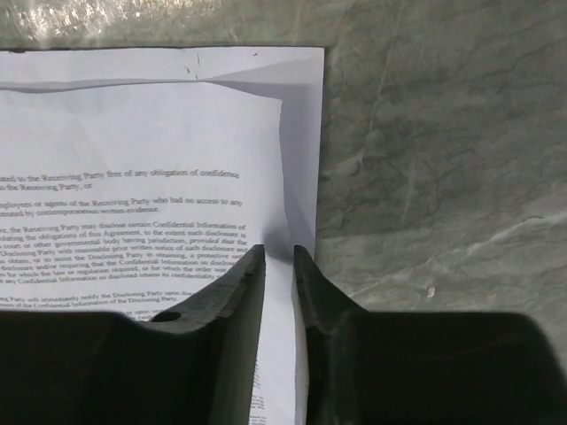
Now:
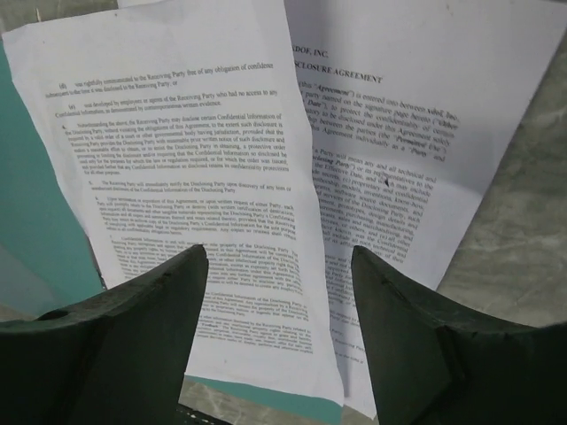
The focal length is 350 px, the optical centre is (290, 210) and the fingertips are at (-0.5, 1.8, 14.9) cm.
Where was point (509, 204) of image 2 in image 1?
[348, 254]
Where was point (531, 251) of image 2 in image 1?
[386, 289]
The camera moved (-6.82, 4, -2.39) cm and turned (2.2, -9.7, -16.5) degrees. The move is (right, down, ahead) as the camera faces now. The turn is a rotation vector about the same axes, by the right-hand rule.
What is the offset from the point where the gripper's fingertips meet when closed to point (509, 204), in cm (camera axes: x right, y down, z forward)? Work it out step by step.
Match in image 1: (348, 254)
Lens distortion: small
Without the rotation = (348, 254) rotated by (-2.2, 9.7, 16.5) degrees = (393, 294)
Disparity in x = 393 - 509 = -116 px
Pixels from centre = 393 - 290 = 103 px
Depth = (focal length * move right - pixels from centre * move ahead) / disparity = (350 * (-6.82) - 103 * (-2.39)) / (-116) = (-2387 - (-246.17)) / (-116) = -2140.83 / (-116) = 18.5 cm
Right of the camera ~ 11.8 cm
Down from the camera ~ -0.3 cm
From the fingertips = (right, down, depth) - fingertips = (11.8, -0.3, 18.5) - (-0.5, 1.8, 14.9) = (12.3, -2.1, 3.6) cm
Would closing now pinch that exact spot? no
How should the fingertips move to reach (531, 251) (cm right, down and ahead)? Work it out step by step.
Match in image 1: (386, 289)
Lens distortion: small
Without the rotation = (386, 289) rotated by (-2.2, 9.7, 16.5) degrees = (423, 343)
Disparity in x = 423 - 531 = -108 px
Pixels from centre = 423 - 290 = 133 px
Depth = (focal length * move right - pixels from centre * move ahead) / disparity = (350 * (-6.82) - 133 * (-2.39)) / (-108) = (-2387 - (-317.87)) / (-108) = -2069.13 / (-108) = 19.2 cm
Right of the camera ~ 13.4 cm
Down from the camera ~ 2.3 cm
From the fingertips = (right, down, depth) - fingertips = (13.4, 2.3, 19.2) - (-0.5, 1.8, 14.9) = (13.9, 0.5, 4.3) cm
Would closing now pinch that exact spot? no
